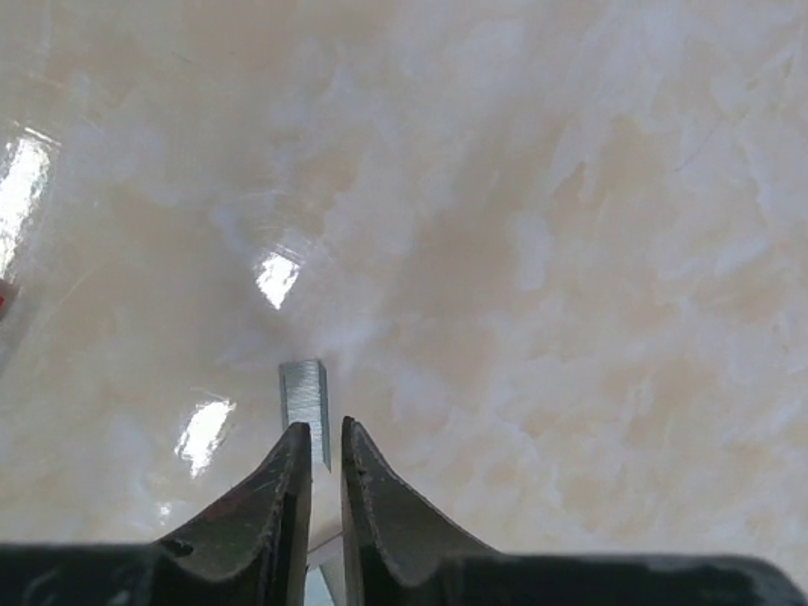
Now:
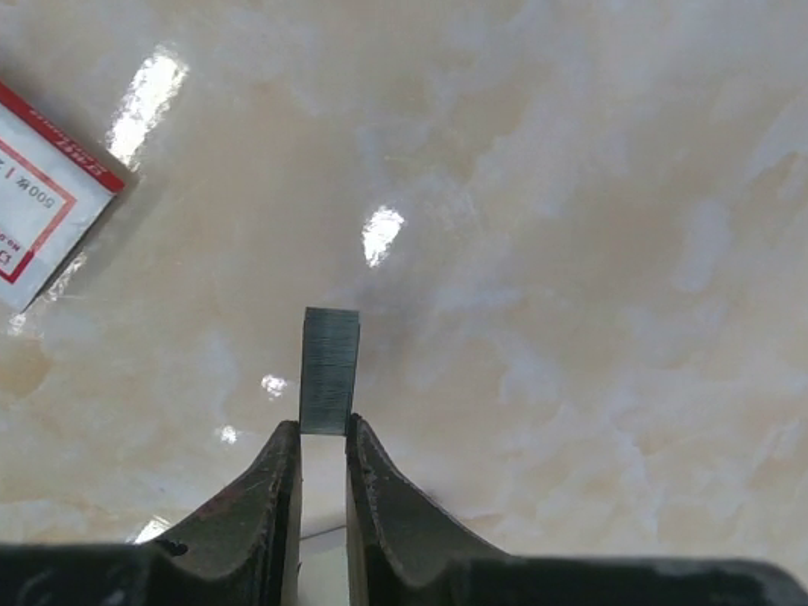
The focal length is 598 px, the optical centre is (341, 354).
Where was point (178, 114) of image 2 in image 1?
[43, 226]
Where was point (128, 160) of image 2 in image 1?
[3, 275]
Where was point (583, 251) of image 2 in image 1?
[435, 274]
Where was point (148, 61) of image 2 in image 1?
[3, 185]
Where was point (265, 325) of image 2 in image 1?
[165, 399]
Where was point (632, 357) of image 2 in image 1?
[500, 356]
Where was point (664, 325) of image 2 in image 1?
[519, 323]
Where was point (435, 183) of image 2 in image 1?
[292, 242]
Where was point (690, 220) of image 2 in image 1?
[516, 232]
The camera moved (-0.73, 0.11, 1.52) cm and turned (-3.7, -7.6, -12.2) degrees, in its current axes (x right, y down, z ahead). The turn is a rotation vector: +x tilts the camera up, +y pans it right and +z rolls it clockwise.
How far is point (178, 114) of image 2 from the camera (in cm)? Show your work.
In image 1: (43, 226)
Lens distortion: small
Corrected for the turn = (43, 226) rotated by (3.7, 7.6, 12.2) degrees = (167, 143)
Parallax in y = 143 - 114 = 29 px
Pixels from centre = 143 - 354 = -211 px
Depth = (focal length × move down - pixels from centre × move ahead) / parallax = (598 × 0.11 - (-211) × 1.52) / 29 = (65.78 - (-320.72)) / 29 = 386.5 / 29 = 13.3 cm
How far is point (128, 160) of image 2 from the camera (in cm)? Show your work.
In image 1: (3, 275)
Lens distortion: small
Corrected for the turn = (3, 275) rotated by (3.7, 7.6, 12.2) degrees = (123, 183)
Parallax in y = 183 - 160 = 23 px
Pixels from centre = 183 - 354 = -171 px
Depth = (focal length × move down - pixels from centre × move ahead) / parallax = (598 × 0.11 - (-171) × 1.52) / 23 = (65.78 - (-259.92)) / 23 = 325.7 / 23 = 14.2 cm
